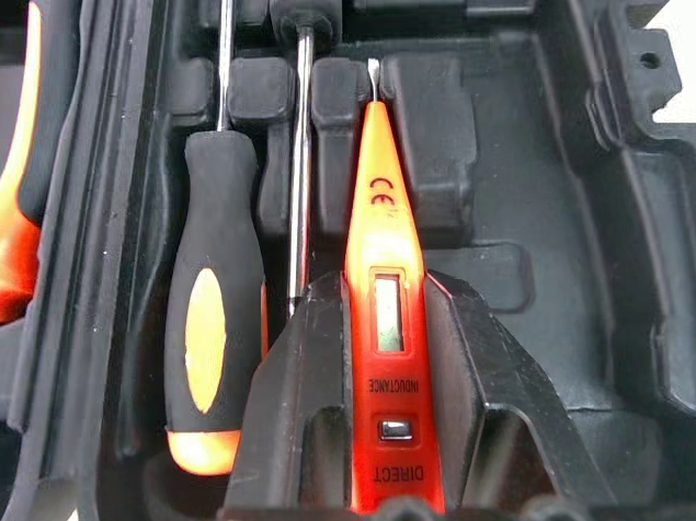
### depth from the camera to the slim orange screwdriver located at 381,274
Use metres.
0.090 metres

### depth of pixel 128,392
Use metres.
0.093 metres

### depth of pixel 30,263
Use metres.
0.099 metres

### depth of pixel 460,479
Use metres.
0.065 metres

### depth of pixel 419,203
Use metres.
0.103 metres

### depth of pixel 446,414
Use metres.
0.073 metres

